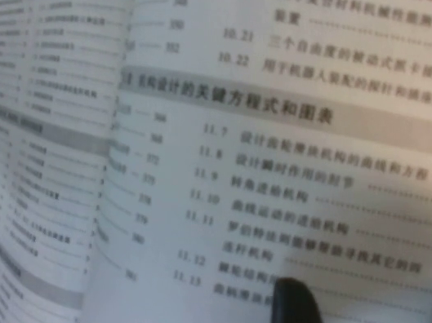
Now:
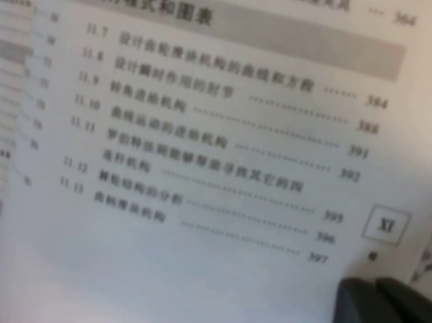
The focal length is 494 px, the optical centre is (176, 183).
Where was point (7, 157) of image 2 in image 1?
[67, 242]
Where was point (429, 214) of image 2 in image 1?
out of view
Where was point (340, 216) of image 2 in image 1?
out of view
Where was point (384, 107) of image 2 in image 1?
out of view
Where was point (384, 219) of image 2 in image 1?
out of view
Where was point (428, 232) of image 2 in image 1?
out of view
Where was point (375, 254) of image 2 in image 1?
out of view
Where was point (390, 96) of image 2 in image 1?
out of view
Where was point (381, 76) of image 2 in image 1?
out of view
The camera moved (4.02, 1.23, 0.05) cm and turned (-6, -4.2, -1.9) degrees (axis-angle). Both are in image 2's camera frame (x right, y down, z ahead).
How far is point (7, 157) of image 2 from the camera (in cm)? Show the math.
In image 1: (67, 242)
Lens distortion: small
With the camera's turn undone = (67, 242) rotated by (6, 4.2, 1.9) degrees = (104, 187)
Shift in x = 104 - 7 = 97 px
Pixels from centre = 104 - 176 = -72 px
Depth = (focal length * move right - pixels from centre * move ahead) / shift = (494 * 4.02 - (-72) * 0.05) / 97 = (1985.88 - (-3.6)) / 97 = 1989.48 / 97 = 20.5 cm
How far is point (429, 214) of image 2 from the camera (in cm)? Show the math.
In image 1: out of view, so can't triangulate
Estimated depth ~ 11.6 cm
